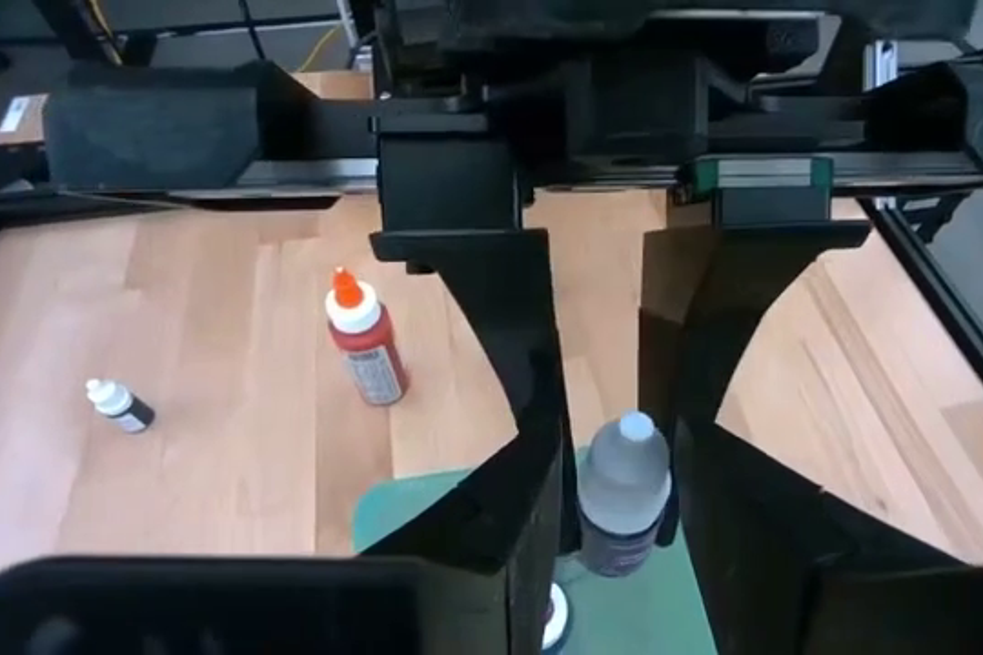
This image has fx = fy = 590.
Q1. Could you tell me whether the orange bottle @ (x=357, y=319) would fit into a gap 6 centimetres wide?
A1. yes

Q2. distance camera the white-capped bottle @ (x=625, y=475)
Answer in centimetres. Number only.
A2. 10.7

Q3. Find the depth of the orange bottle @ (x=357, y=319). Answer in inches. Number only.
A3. 12.9

